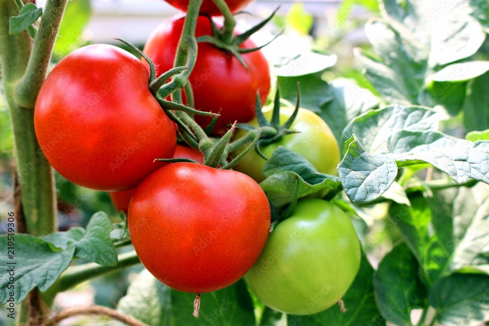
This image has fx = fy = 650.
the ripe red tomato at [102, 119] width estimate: 7.0cm
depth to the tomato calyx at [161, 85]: 31.9cm
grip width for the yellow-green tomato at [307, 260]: 6.1cm
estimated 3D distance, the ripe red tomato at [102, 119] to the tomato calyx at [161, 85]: 3.4cm
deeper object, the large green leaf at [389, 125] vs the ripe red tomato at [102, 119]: the large green leaf
